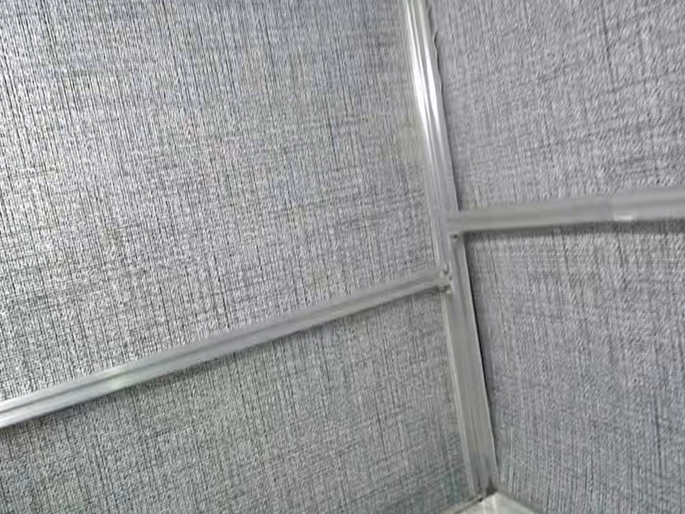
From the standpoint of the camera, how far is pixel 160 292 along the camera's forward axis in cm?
66.8

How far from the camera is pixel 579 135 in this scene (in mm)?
712

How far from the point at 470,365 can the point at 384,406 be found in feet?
0.61

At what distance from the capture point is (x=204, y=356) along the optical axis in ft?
2.21

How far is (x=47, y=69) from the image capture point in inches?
23.65

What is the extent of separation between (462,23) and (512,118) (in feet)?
0.60

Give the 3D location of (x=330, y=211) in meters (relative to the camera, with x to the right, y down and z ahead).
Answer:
(-0.027, -0.072, 0.819)

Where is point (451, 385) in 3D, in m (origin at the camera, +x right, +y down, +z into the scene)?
(0.200, 0.230, 0.941)

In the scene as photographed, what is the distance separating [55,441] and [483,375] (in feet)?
2.48

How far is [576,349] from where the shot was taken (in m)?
0.79

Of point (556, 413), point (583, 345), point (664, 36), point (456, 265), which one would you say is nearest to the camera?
point (664, 36)

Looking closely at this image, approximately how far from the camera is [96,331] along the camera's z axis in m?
0.62

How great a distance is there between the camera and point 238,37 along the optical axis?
744 millimetres

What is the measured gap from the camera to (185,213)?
691 mm

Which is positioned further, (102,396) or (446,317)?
(446,317)

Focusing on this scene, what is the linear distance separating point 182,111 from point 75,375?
1.275ft

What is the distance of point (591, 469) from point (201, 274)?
0.67 m

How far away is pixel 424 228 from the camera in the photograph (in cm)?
91.9

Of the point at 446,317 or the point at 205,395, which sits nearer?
the point at 205,395

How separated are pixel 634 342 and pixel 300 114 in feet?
1.89

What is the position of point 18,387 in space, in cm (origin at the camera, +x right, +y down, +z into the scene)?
(-43.2, 16.2, 56.8)

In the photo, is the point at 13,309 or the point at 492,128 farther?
the point at 492,128

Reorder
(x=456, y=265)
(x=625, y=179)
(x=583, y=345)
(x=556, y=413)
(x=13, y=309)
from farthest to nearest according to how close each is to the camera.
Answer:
1. (x=456, y=265)
2. (x=556, y=413)
3. (x=583, y=345)
4. (x=625, y=179)
5. (x=13, y=309)
